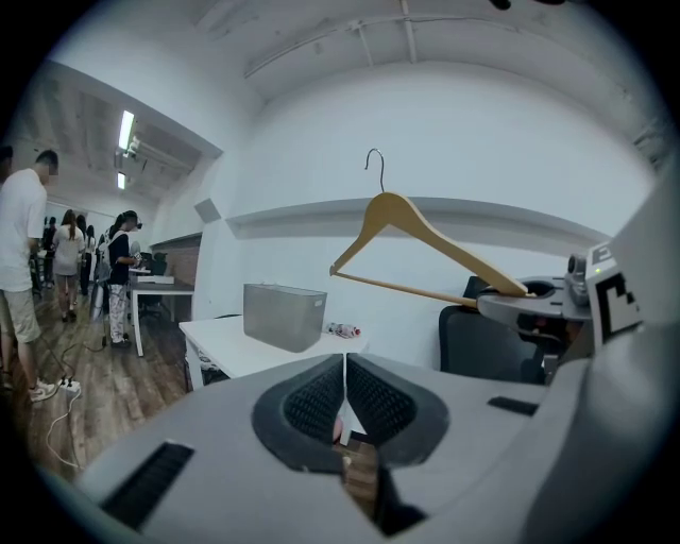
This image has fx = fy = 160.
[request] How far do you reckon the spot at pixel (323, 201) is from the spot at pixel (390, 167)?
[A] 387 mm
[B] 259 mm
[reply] A
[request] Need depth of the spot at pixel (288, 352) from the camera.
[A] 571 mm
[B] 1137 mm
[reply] A
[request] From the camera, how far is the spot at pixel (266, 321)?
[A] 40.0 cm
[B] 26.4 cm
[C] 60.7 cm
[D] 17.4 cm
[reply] C
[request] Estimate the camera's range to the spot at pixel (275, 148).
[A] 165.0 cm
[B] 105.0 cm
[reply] B
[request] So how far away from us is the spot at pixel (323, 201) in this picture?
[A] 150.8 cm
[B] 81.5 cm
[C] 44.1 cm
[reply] B
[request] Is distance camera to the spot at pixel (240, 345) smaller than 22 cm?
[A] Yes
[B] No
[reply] B
